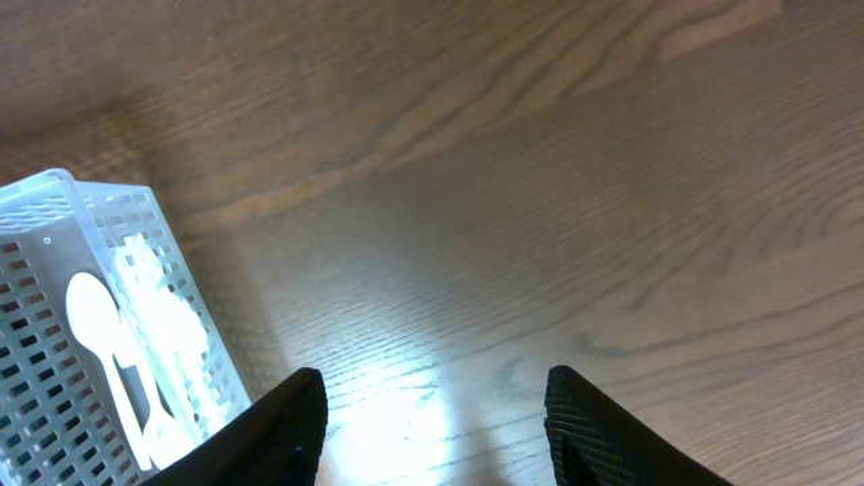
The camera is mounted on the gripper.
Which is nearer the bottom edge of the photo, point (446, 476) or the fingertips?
Point (446, 476).

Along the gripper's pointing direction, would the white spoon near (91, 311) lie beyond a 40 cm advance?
No.

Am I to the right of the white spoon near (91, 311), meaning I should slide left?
Yes.

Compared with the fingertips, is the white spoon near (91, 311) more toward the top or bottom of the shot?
Top.

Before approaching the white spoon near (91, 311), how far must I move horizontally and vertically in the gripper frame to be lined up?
Left 26.4 cm, down 11.9 cm.

